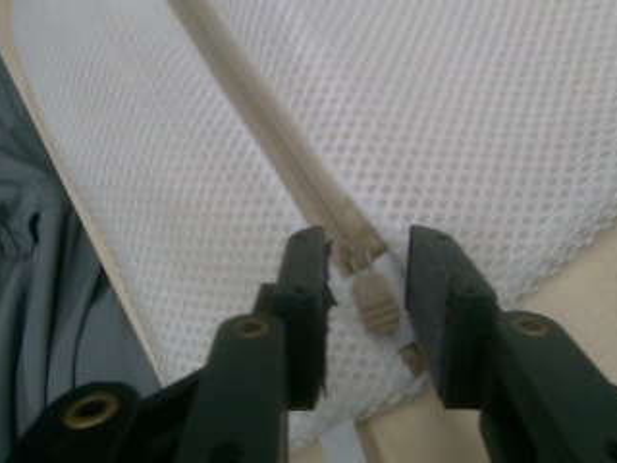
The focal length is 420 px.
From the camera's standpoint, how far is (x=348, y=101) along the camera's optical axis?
0.151 m

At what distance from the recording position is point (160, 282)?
14.9 cm

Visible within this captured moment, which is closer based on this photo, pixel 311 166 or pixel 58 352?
pixel 311 166

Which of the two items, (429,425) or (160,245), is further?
(160,245)

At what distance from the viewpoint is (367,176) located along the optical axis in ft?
0.464

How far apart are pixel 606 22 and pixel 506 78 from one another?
0.040m

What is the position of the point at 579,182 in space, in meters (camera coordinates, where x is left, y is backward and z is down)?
(-0.085, -0.127, -0.015)

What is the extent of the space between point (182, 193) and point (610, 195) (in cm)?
14.3

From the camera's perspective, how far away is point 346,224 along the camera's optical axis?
13.3 centimetres

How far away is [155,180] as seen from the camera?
16.1 cm

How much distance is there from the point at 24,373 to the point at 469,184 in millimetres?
252

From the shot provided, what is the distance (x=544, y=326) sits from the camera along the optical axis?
0.223 ft

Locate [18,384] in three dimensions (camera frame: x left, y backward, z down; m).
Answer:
(0.158, -0.234, 0.084)

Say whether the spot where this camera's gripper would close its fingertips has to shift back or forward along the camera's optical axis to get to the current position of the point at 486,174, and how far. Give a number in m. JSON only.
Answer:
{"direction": "forward", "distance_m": 0.022}

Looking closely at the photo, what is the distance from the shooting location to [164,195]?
0.158 metres

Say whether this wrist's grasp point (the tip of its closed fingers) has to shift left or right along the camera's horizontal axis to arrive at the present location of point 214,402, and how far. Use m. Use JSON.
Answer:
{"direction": "left", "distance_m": 0.027}

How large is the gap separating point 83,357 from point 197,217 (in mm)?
142

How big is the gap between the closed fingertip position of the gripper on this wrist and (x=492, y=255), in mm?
36

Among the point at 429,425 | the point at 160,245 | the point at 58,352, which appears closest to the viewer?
the point at 429,425

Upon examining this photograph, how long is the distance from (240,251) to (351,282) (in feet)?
0.124

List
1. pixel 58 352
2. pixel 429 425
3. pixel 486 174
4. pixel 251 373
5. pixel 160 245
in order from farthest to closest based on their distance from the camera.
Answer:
pixel 58 352 → pixel 160 245 → pixel 486 174 → pixel 429 425 → pixel 251 373

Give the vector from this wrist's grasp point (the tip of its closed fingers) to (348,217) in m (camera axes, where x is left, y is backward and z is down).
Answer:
(0.001, -0.023, -0.013)

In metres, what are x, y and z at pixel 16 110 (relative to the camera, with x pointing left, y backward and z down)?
(0.202, -0.298, -0.084)

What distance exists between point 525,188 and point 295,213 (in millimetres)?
74

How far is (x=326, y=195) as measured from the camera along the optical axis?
143mm

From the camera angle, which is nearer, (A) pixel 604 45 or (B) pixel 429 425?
(B) pixel 429 425

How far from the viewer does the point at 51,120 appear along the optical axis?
0.653 ft
